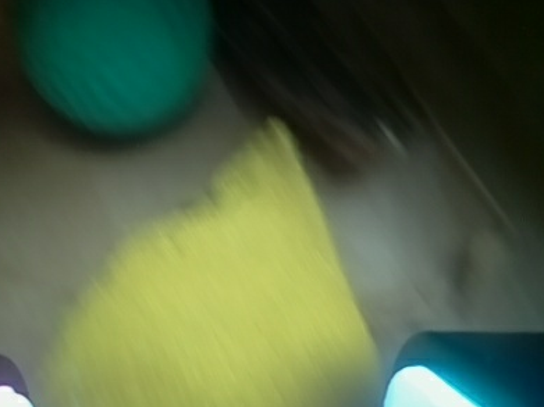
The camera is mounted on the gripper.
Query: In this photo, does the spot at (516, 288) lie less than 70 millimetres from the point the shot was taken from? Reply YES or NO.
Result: NO
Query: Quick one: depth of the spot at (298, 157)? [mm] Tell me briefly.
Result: From the viewpoint of this photo, the spot at (298, 157) is 120 millimetres away.
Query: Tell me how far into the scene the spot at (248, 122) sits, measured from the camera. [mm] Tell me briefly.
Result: The distance from the camera to the spot at (248, 122) is 120 millimetres.
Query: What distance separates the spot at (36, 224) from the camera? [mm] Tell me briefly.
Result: Looking through the camera, the spot at (36, 224) is about 105 millimetres away.
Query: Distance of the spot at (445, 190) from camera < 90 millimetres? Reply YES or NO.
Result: NO
